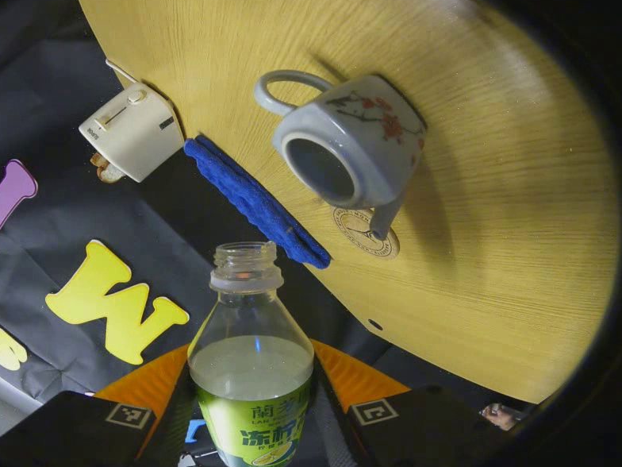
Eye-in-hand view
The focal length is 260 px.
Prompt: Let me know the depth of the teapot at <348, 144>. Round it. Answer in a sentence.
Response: The teapot at <348, 144> appears at a camera distance of 8cm.

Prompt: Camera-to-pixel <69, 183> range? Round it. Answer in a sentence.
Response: The picture puts pixel <69, 183> at a depth of 39cm.

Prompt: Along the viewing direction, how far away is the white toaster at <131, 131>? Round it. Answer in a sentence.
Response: The estimated depth of the white toaster at <131, 131> from the camera is 29cm.

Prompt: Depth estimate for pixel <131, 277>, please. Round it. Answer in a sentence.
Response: Pixel <131, 277> is at a depth of 49cm.

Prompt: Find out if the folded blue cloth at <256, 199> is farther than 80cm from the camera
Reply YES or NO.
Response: NO

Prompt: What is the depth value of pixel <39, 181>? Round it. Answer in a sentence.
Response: The camera is separated from pixel <39, 181> by 33cm.

